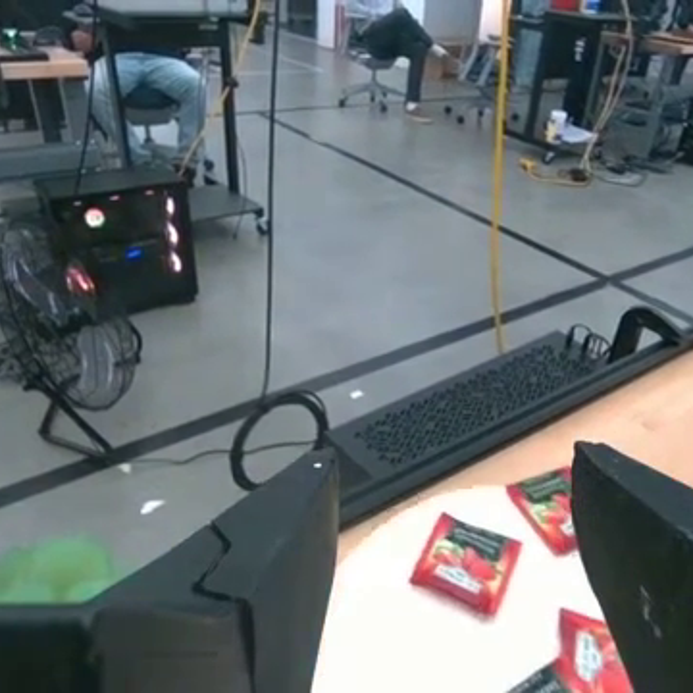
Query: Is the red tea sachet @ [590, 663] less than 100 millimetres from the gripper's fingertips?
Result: No
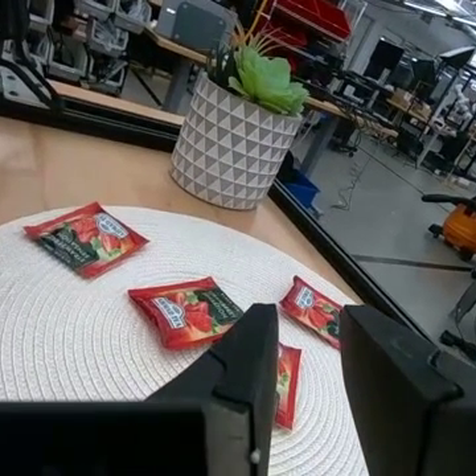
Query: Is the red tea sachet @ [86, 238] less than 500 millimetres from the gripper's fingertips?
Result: Yes
